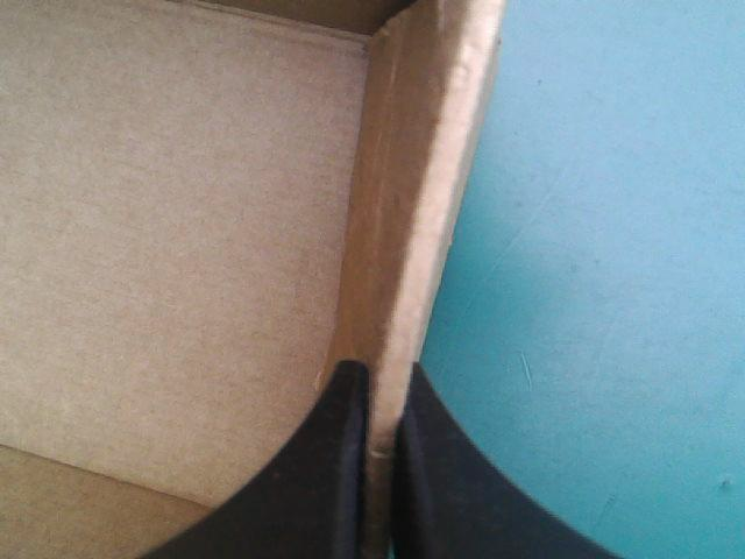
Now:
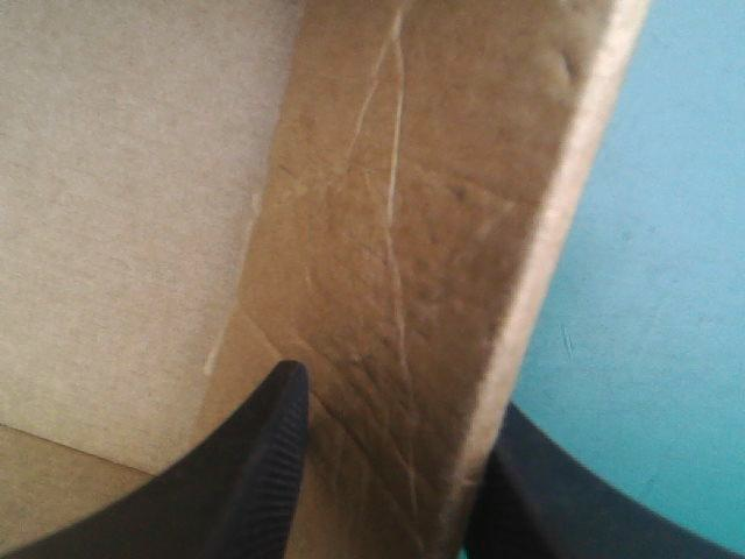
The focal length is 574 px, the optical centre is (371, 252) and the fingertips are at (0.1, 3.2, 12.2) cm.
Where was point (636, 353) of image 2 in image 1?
[588, 377]
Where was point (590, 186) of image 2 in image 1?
[537, 226]
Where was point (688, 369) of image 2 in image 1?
[639, 391]
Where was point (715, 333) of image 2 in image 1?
[660, 356]
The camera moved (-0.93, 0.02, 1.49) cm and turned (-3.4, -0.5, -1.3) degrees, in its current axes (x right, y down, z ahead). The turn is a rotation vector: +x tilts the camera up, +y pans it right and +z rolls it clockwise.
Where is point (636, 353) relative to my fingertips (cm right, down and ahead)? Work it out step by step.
Same point in image 1: (588, 377)
Lens distortion: small
With the camera's turn undone = (588, 377) rotated by (3.4, 0.5, 1.3) degrees = (589, 347)
Disparity in x = 589 - 636 = -47 px
Pixels from centre = 589 - 371 = 218 px
Depth = (focal length * move right - pixels from centre * move ahead) / disparity = (574 * (-0.93) - 218 * 1.49) / (-47) = (-533.82 - 324.82) / (-47) = -858.64 / (-47) = 18.3 cm
Right of the camera = (x - centre x) * depth / focal length = (636 - 371) * 18.3 / 574 = 8.4 cm
Down from the camera = (y - centre y) * depth / focal length = (353 - 252) * 18.3 / 574 = 3.2 cm
Offset = (right, down, depth) - fingertips = (8.4, 3.2, 18.3) - (0.1, 3.2, 12.2) = (8.3, 0.0, 6.1) cm
Would the fingertips close on that exact spot? no
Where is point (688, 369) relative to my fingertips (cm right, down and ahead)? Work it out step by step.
Same point in image 1: (639, 391)
Lens distortion: small
With the camera's turn undone = (639, 391) rotated by (3.4, 0.5, 1.3) degrees = (639, 362)
Disparity in x = 639 - 688 = -49 px
Pixels from centre = 639 - 371 = 268 px
Depth = (focal length * move right - pixels from centre * move ahead) / disparity = (574 * (-0.93) - 268 * 1.49) / (-49) = (-533.82 - 399.32) / (-49) = -933.14 / (-49) = 19.0 cm
Right of the camera = (x - centre x) * depth / focal length = (688 - 371) * 19.0 / 574 = 10.5 cm
Down from the camera = (y - centre y) * depth / focal length = (369 - 252) * 19.0 / 574 = 3.9 cm
Offset = (right, down, depth) - fingertips = (10.5, 3.9, 19.0) - (0.1, 3.2, 12.2) = (10.4, 0.7, 6.8) cm
Would the fingertips close on that exact spot? no
